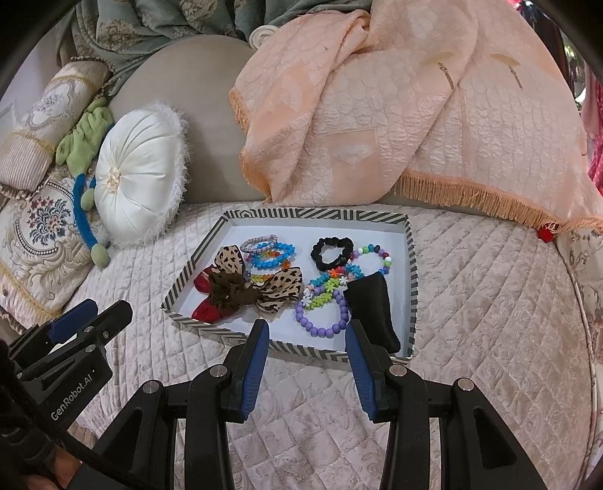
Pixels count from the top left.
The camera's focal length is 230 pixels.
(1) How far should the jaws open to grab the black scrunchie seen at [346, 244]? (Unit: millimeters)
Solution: 62
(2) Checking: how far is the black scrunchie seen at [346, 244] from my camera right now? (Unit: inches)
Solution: 12.9
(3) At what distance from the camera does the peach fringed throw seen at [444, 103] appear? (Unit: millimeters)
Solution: 244
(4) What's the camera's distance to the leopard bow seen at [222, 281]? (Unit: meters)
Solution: 0.271
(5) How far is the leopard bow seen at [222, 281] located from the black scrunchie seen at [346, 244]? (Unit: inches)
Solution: 6.9
